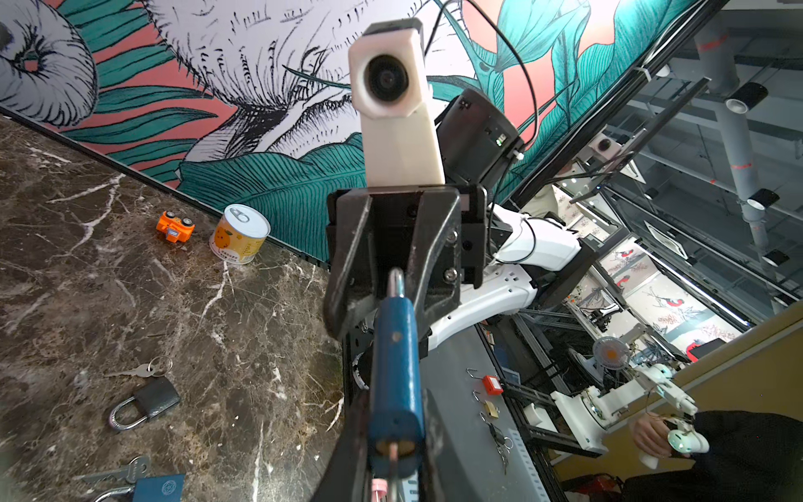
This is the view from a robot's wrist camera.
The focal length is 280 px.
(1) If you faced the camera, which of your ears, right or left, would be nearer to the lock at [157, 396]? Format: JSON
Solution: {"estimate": "right"}
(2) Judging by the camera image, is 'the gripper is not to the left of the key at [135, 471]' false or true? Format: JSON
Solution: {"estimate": "true"}
